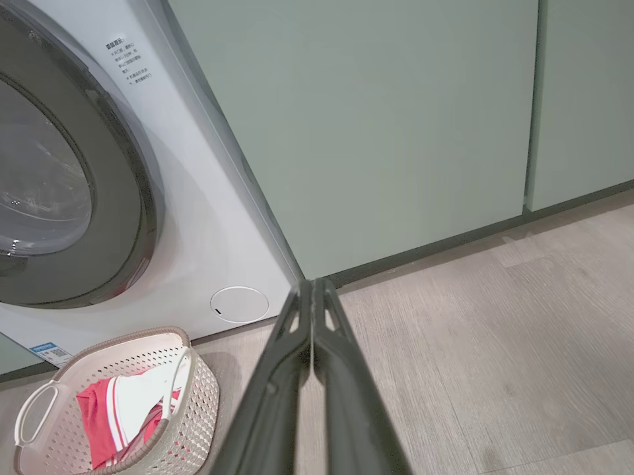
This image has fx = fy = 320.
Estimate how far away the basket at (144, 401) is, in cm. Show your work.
Actual size ≈ 33.6 cm
Edge pixels: (26, 401), (218, 401)
Size in the image = 218 − 26 = 192 px
Depth = focal length × actual size ÷ size in the image = 320 × 33.6 ÷ 192 = 56.0 cm
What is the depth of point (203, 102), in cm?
42.2
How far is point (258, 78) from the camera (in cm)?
40.9
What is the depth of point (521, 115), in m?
0.47
